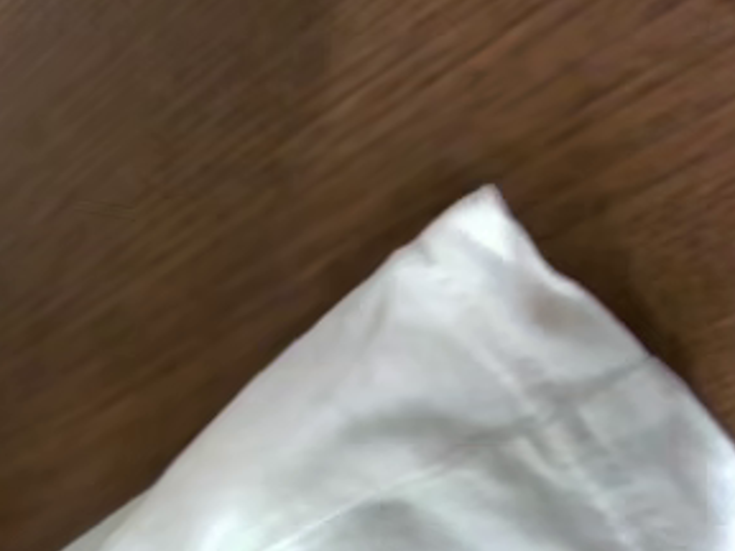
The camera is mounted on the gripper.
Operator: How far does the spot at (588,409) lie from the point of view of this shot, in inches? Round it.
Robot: Approximately 5 in
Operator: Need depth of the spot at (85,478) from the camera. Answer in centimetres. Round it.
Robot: Approximately 17 cm
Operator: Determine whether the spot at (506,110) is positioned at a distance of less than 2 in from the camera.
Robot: No
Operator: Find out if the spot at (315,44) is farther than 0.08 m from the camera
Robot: Yes
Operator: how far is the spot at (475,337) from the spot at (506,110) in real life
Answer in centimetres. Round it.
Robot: Approximately 4 cm
